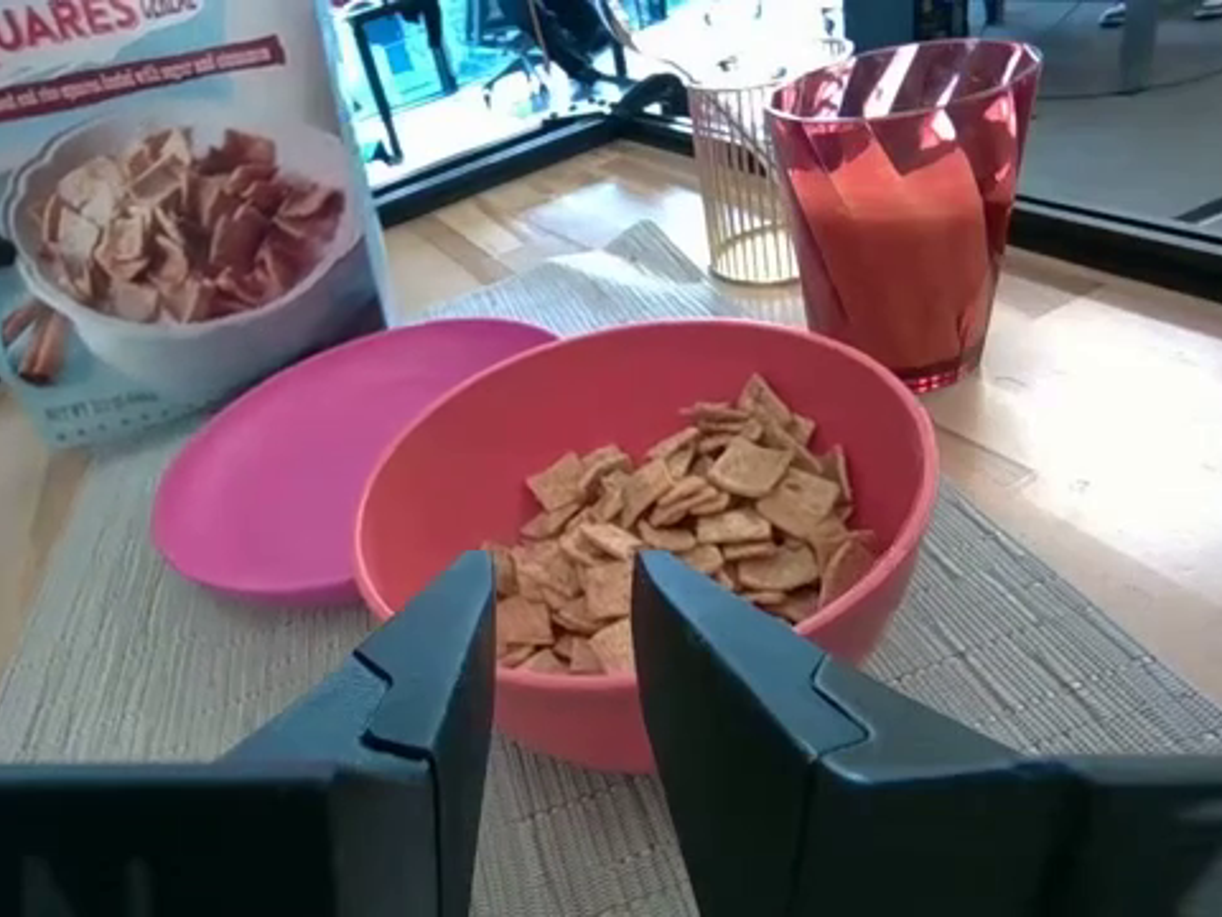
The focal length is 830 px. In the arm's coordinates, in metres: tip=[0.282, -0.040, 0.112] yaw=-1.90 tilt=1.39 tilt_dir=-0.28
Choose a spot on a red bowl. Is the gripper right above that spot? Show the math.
Red bowl: at (599, 390)
Spot straight below the gripper: below the picture
Offset right in the picture ≈ 0.007 m
Offset up in the picture ≈ 0.169 m
Picture right, in the arm's axes = (cos(yaw), sin(yaw)) = (cos(-1.90), sin(-1.90)) = (-0.323, -0.946)
Picture up, in the arm's axes = (-sin(yaw), cos(yaw)) = (0.946, -0.323)
Move = offset right * picture right + offset up * picture up = 0.007 * (-0.323, -0.946) + 0.169 * (0.946, -0.323) = (0.158, -0.061) m
New position = tip + move = (0.282, -0.040) + (0.158, -0.061) = (0.440, -0.101) m
Distance to move = sqrt(0.158^2 + (-0.061)^2) = 0.169 m
Lined up (within 0.02 m)? 0.169 >= 0.02, so no
